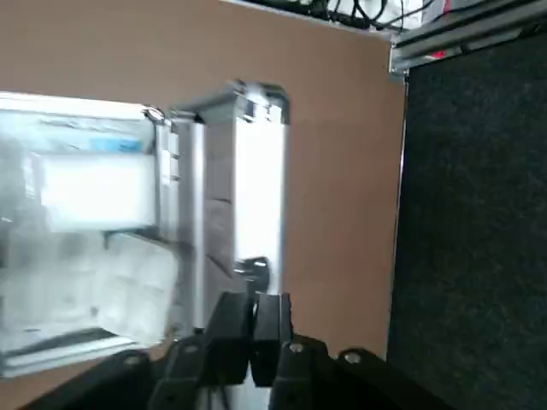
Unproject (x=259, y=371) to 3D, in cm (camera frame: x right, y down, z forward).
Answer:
(-0.6, 5.7, 11.4)

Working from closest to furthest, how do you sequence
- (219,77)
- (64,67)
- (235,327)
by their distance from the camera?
(235,327)
(64,67)
(219,77)

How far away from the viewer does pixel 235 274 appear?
21.3 cm

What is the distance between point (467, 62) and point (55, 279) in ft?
2.310

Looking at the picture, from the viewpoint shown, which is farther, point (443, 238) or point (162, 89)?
point (443, 238)

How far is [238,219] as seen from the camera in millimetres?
203

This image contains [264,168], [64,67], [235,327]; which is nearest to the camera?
[235,327]

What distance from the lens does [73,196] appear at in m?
0.317

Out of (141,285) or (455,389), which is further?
(455,389)

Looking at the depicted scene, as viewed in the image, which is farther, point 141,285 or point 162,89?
point 162,89

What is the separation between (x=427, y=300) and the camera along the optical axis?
0.662 meters

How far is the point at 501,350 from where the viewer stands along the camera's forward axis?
0.539 metres

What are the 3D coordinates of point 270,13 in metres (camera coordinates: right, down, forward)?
(-0.008, -0.286, 0.479)

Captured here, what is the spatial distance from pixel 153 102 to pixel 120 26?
0.094 m

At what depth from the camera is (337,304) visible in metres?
0.624

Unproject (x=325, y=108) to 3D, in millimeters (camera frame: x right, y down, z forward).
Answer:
(81, -165, 547)

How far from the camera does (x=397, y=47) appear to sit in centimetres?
59.0

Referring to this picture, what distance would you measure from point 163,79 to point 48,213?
0.715 ft

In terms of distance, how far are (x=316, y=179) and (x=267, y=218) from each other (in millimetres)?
362

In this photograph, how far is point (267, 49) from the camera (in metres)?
0.486

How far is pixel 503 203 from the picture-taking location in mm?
534

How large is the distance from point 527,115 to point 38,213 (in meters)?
0.657

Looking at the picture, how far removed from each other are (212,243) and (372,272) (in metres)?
0.430
